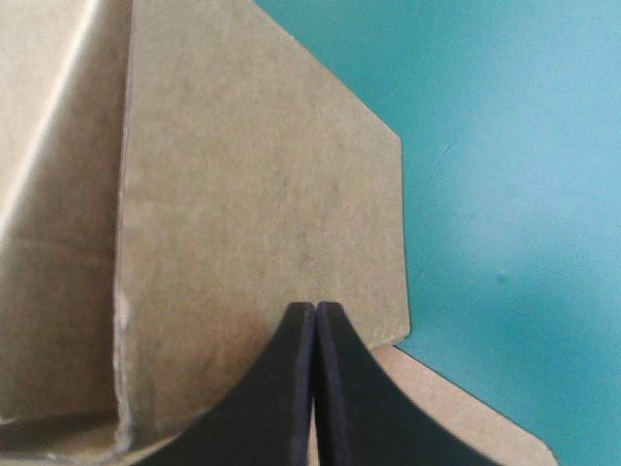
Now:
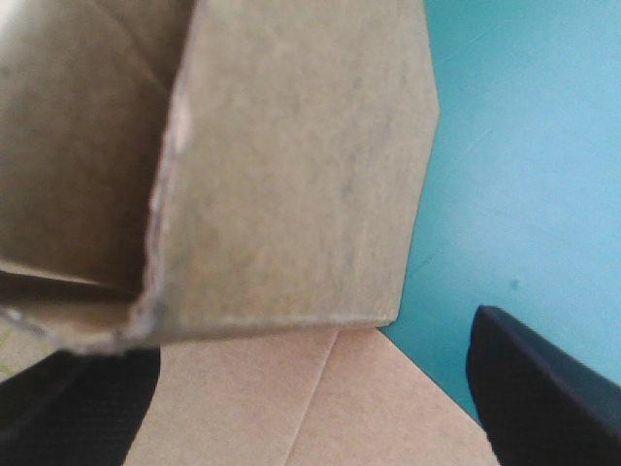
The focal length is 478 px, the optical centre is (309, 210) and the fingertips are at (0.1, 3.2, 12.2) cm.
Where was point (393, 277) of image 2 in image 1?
[390, 300]
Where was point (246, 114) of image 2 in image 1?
[176, 272]
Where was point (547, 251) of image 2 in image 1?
[527, 240]
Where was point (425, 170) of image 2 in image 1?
[400, 194]
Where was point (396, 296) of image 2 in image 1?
[401, 313]
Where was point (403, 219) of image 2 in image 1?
[385, 248]
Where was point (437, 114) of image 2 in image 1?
[396, 143]
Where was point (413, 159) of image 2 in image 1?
[380, 195]
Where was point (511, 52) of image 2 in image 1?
[453, 72]
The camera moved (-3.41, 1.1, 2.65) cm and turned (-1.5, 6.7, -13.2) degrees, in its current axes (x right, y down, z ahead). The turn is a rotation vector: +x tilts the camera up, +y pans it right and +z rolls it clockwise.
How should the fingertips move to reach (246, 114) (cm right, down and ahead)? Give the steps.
Same point in image 1: (176, 272)
Lens distortion: small
Without the rotation = (176, 272) rotated by (1.5, -6.7, 13.2) degrees = (104, 222)
Shift in x = 104 - 246 = -142 px
Pixels from centre = 104 - 309 = -205 px
Depth = (focal length * move right - pixels from centre * move ahead) / shift = (478 * (-3.41) - (-205) * 2.65) / (-142) = (-1629.98 - (-543.25)) / (-142) = -1086.73 / (-142) = 7.7 cm
Right of the camera = (x - centre x) * depth / focal length = (246 - 309) * 7.7 / 478 = -1.0 cm
Down from the camera = (y - centre y) * depth / focal length = (114 - 210) * 7.7 / 478 = -1.5 cm
From the fingertips = (right, down, depth) - fingertips = (-1.0, -1.5, 7.7) - (0.1, 3.2, 12.2) = (-1.1, -4.7, -4.5) cm
If I closed now, would that point be between the fingertips? no
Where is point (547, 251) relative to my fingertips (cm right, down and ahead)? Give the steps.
Same point in image 1: (527, 240)
Lens distortion: small
Without the rotation = (527, 240) rotated by (1.5, -6.7, 13.2) degrees = (452, 267)
Shift in x = 452 - 547 = -95 px
Pixels from centre = 452 - 309 = 143 px
Depth = (focal length * move right - pixels from centre * move ahead) / shift = (478 * (-3.41) - 143 * 2.65) / (-95) = (-1629.98 - 378.95) / (-95) = -2008.93 / (-95) = 21.1 cm
Right of the camera ≈ 10.4 cm
Down from the camera ≈ 1.8 cm
From the fingertips = (right, down, depth) - fingertips = (10.4, 1.8, 21.1) - (0.1, 3.2, 12.2) = (10.3, -1.4, 8.9) cm
If I closed now, would that point be between the fingertips? no
